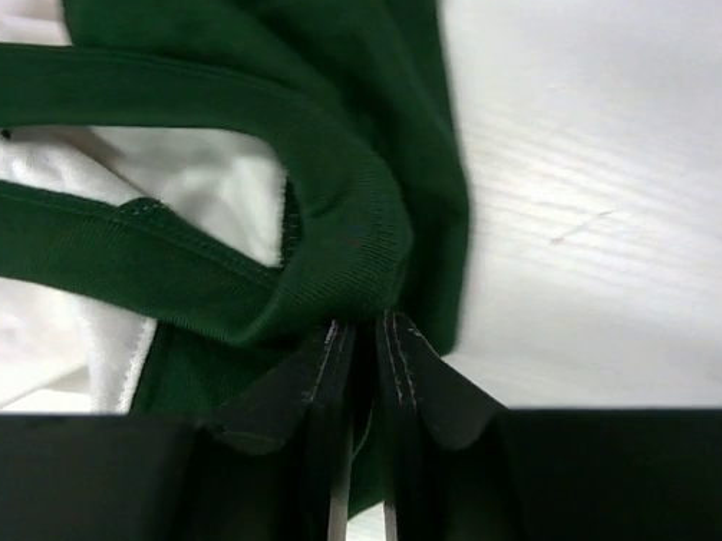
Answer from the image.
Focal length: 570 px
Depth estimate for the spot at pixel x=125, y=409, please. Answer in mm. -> around 153 mm
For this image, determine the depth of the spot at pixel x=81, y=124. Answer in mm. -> around 141 mm
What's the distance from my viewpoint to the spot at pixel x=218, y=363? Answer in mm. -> around 155 mm
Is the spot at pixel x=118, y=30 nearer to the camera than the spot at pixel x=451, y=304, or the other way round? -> the spot at pixel x=118, y=30
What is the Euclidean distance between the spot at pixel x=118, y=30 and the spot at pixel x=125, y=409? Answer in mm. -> around 100 mm
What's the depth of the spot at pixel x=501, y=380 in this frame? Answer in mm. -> around 203 mm
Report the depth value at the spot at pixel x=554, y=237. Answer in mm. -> around 192 mm
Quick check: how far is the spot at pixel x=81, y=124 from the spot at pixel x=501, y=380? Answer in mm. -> around 156 mm
